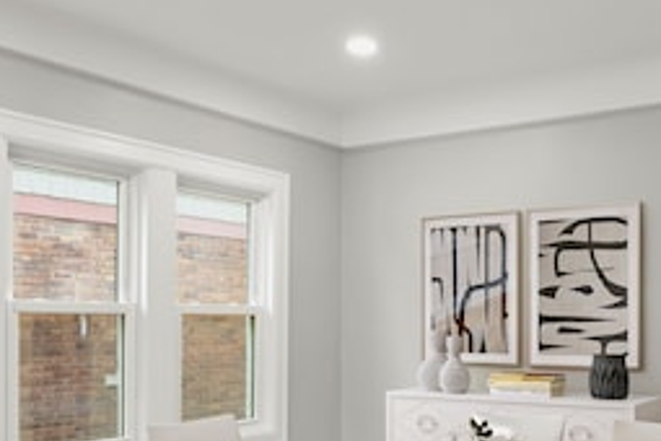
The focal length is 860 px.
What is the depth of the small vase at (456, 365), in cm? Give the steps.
Endpoints: (455, 335), (454, 395)
Real size ≈ 31.9 cm
Size in pixels = √((455 − 454)² + (395 − 335)²) = 60 px
Distance = focal length × real size ÷ size in pixels = 860 × 31.9 ÷ 60 = 457.2 cm
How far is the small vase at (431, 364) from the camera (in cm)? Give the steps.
Endpoints: (438, 329), (426, 391)
Real size ≈ 35.2 cm
Size in pixels = √((438 − 426)² + (391 − 329)²) = 63 px
Distance = focal length × real size ÷ size in pixels = 860 × 35.2 ÷ 63 = 480.5 cm
